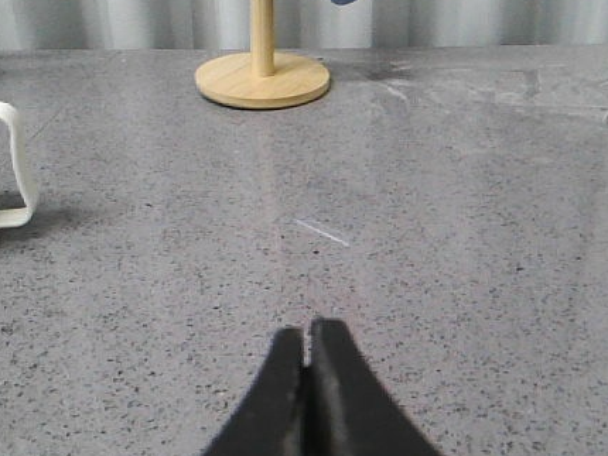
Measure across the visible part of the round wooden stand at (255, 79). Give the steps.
Physical size ~ 12.3 cm
Edges: (195, 79), (328, 79)
Size in the image = 328 - 195 = 133 px
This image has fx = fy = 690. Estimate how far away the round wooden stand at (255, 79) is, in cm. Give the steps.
Depth = focal length * physical size / size in the image = 690 * 12.3 / 133 = 63.8 cm
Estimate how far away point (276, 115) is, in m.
0.602
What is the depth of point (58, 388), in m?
0.312
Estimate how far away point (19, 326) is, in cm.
35.1
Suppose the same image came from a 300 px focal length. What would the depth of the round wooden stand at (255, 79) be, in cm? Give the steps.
Depth = focal length * physical size / size in the image = 300 * 12.3 / 133 = 27.7 cm
